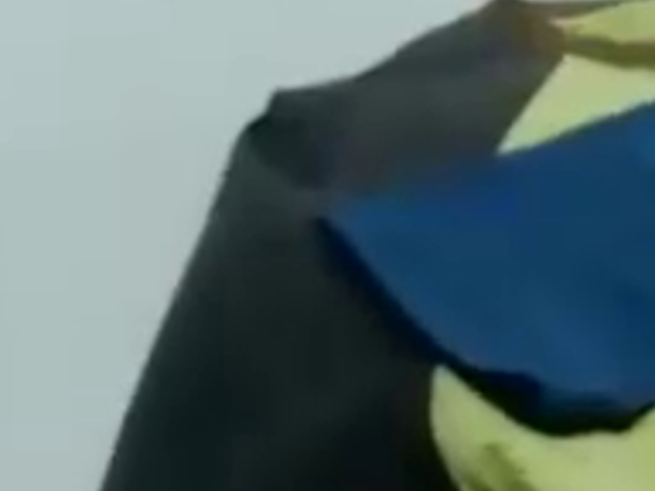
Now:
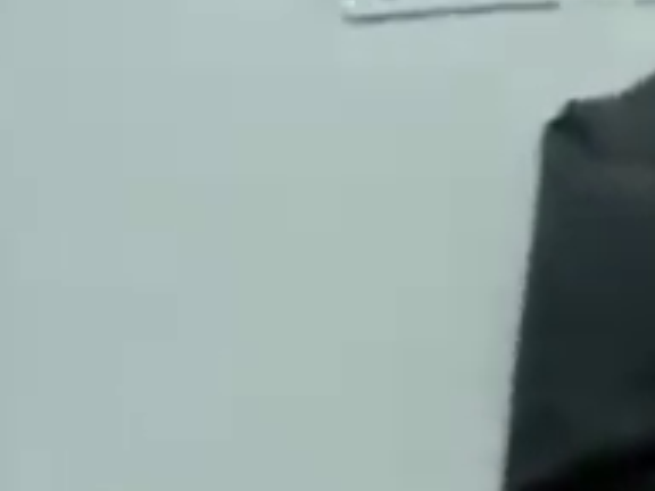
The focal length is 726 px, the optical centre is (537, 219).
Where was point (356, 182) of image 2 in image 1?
[40, 217]
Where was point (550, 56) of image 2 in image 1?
[313, 20]
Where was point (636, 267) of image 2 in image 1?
[308, 338]
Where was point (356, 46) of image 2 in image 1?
[106, 25]
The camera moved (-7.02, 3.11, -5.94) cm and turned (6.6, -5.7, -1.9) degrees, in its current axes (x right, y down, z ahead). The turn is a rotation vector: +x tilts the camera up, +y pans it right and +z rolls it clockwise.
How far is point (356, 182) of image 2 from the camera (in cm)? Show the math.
In image 1: (40, 217)
Lens distortion: too large to triangulate
Estimated depth ≈ 26.3 cm
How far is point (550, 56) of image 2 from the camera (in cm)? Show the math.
In image 1: (313, 20)
Lens distortion: too large to triangulate
Estimated depth ≈ 36.8 cm
